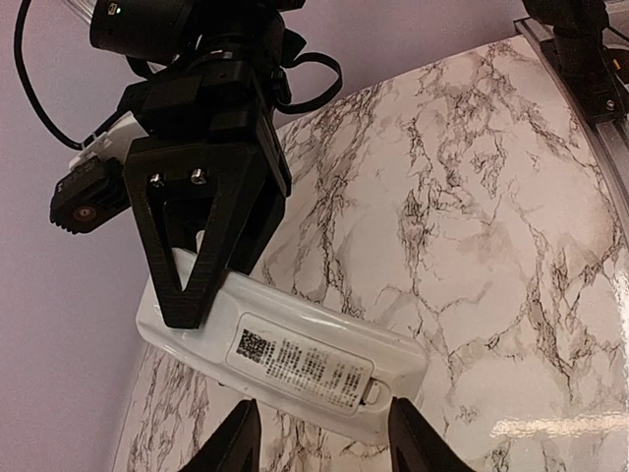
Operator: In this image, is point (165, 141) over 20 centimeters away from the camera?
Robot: no
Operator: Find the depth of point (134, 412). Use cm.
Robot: around 47.1 centimeters
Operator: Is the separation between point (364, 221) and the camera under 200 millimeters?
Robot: no
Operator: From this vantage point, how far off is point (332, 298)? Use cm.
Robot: around 36.0 centimeters
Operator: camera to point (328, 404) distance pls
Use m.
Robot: around 0.119 meters
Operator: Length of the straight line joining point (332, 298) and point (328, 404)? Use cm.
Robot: around 24.1 centimeters
